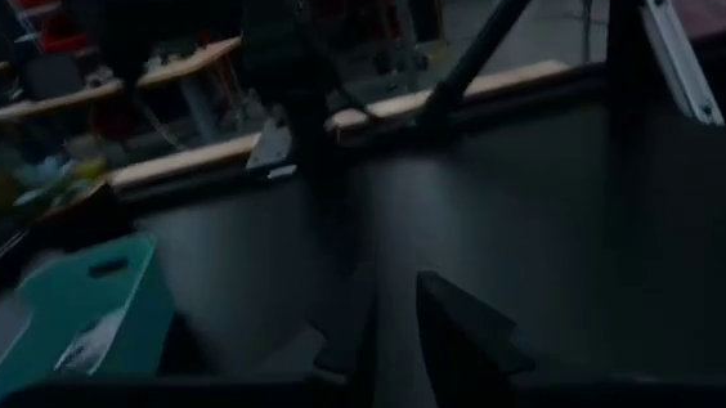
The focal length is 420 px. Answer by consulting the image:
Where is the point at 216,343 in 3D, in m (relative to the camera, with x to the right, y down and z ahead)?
(-0.100, 0.095, 0.280)

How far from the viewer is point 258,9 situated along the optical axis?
0.408 metres

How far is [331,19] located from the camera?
303.3 centimetres

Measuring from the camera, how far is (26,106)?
2.311 metres

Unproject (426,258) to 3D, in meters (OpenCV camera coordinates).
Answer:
(0.046, 0.039, 0.304)

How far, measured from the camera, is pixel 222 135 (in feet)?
9.037

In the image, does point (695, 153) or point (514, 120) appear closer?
point (695, 153)

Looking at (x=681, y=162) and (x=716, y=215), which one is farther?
(x=681, y=162)

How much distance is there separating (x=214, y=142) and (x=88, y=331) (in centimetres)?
244.9

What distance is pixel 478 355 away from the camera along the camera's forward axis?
0.064 metres

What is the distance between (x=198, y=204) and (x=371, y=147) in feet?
0.683

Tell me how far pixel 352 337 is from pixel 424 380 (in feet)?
0.565

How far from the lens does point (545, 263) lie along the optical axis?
10.65 inches

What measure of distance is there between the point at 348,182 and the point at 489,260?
188mm

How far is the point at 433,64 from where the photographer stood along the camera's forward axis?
2973mm

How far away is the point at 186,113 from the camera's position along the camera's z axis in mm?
2531

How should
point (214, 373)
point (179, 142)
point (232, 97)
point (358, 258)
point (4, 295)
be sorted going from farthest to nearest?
point (232, 97), point (179, 142), point (4, 295), point (358, 258), point (214, 373)

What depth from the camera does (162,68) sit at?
2.244m

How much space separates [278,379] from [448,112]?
45.8 centimetres

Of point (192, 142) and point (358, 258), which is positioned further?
point (192, 142)

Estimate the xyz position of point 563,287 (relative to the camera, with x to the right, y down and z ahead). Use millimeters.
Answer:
(120, 50, 250)

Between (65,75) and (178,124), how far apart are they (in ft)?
2.019

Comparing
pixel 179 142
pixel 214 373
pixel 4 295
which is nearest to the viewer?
pixel 214 373
